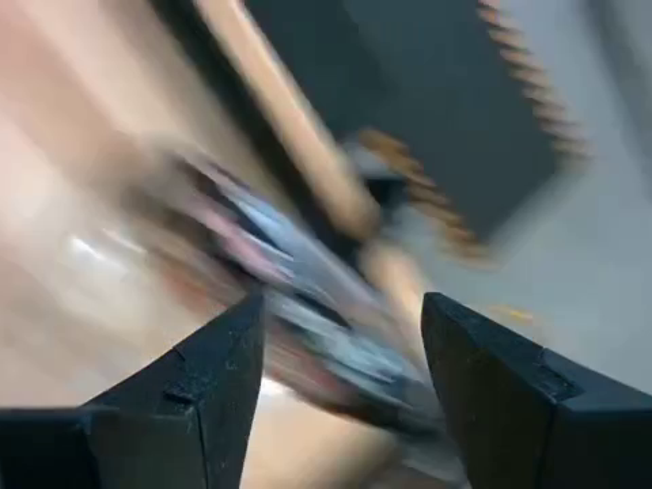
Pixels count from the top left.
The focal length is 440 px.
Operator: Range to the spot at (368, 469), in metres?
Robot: Roughly 0.317 metres.
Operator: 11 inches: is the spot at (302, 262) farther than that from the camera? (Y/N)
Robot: N.
